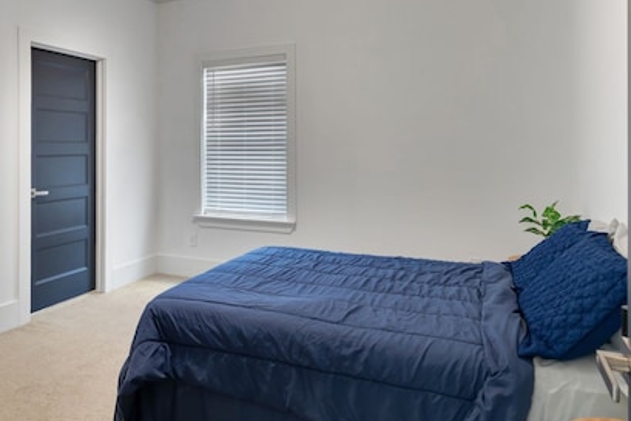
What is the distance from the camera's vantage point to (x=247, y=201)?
4474 millimetres

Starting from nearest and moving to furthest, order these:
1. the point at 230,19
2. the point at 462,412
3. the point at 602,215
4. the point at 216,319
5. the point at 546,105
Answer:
1. the point at 462,412
2. the point at 216,319
3. the point at 602,215
4. the point at 546,105
5. the point at 230,19

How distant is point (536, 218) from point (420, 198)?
2.68 ft

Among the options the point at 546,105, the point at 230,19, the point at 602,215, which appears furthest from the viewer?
the point at 230,19

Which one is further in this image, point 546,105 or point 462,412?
point 546,105

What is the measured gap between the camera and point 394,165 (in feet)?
12.8

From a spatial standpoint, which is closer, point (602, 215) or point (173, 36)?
point (602, 215)

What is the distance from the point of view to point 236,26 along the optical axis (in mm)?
4290

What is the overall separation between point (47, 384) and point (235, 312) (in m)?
1.43

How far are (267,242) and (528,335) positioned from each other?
2869 millimetres

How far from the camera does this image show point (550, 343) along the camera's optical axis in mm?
1651

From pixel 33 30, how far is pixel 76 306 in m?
2.19

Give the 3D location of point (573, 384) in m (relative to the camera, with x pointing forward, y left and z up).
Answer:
(1.61, -0.81, -0.54)

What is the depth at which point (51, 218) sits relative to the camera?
12.3 feet

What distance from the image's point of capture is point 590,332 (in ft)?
5.27

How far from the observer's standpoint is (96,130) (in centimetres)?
408

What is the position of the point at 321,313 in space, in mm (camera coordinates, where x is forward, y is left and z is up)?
(1977, -20, -414)

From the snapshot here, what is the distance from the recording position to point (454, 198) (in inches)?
148

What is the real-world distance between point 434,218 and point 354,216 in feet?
2.13

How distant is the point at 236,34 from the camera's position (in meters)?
4.29

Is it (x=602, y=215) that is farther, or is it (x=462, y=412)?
(x=602, y=215)

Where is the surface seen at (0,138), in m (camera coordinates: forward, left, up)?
(3.19, 2.22, 0.51)

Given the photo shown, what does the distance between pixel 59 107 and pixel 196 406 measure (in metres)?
2.84
